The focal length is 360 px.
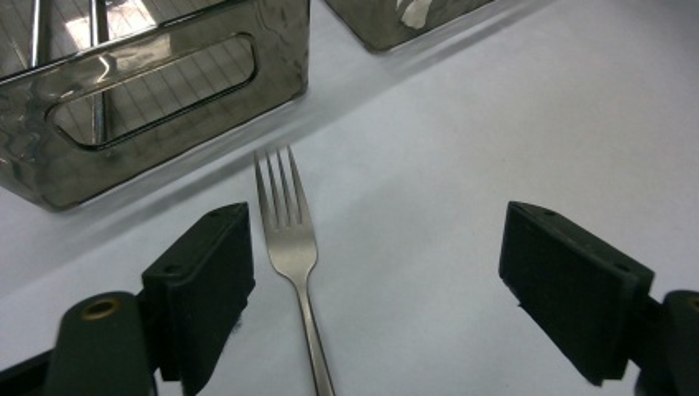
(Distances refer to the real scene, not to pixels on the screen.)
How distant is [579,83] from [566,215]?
104 mm

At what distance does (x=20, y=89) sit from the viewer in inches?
4.51

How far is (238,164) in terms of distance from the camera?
191 mm

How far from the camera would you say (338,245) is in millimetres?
178

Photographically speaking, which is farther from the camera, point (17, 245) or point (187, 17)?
point (17, 245)

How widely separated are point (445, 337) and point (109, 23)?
265 mm

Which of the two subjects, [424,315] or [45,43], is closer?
[424,315]

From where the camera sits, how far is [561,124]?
0.225 m

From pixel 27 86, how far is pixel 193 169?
0.078 metres

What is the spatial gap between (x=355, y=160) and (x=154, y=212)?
10.6 centimetres

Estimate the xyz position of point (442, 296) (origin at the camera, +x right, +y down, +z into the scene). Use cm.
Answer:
(4.5, 4.7, 17.3)

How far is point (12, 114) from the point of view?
119 millimetres

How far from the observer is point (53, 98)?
0.123m

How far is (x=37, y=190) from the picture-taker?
0.150m

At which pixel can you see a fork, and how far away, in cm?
[290, 240], 17.6 cm

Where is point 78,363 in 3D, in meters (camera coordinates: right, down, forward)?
(-0.039, 0.023, 0.050)

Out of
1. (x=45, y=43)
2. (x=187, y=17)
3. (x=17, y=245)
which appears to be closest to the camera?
(x=187, y=17)

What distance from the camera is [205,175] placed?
0.186 metres
